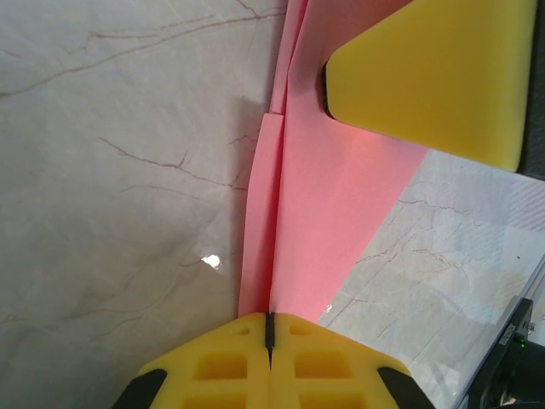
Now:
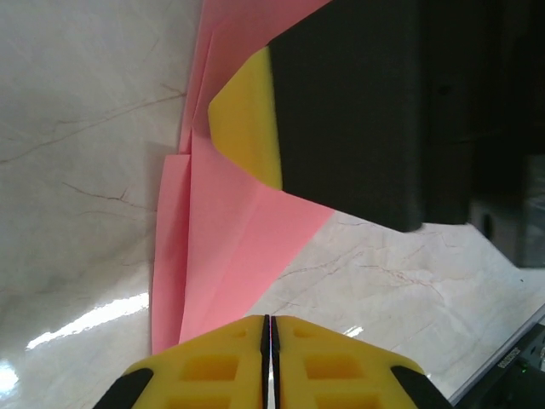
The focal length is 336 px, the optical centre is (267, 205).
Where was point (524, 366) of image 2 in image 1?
[522, 341]
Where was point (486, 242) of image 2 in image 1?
[500, 220]
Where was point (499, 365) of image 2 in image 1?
[500, 342]
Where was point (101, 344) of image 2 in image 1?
hidden
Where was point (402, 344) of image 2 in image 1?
[438, 333]
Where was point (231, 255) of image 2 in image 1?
[302, 244]
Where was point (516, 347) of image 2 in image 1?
[511, 323]
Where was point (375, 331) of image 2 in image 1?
[419, 321]
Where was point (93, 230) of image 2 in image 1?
[142, 215]
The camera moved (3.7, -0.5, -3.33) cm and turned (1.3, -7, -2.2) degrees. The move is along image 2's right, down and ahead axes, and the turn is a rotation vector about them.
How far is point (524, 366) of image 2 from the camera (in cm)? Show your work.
Same point in image 1: (522, 341)
Lens distortion: small
Corrected for the turn = (522, 341) rotated by (-1.3, 7, 2.2) degrees = (590, 377)
Shift in x = 590 - 524 = 66 px
Pixels from centre = 590 - 267 = 323 px
Depth = (focal length · move right - pixels from centre · move ahead) / shift = (336 · 3.7 - 323 · (-3.33)) / 66 = (1243.2 - (-1075.59)) / 66 = 2318.79 / 66 = 35.1 cm
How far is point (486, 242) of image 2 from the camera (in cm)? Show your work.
Same point in image 1: (500, 220)
Lens distortion: small
Corrected for the turn = (500, 220) rotated by (-1.3, 7, 2.2) degrees = (566, 240)
Shift in x = 566 - 486 = 80 px
Pixels from centre = 566 - 267 = 299 px
Depth = (focal length · move right - pixels from centre · move ahead) / shift = (336 · 3.7 - 299 · (-3.33)) / 80 = (1243.2 - (-995.67)) / 80 = 2238.87 / 80 = 28.0 cm
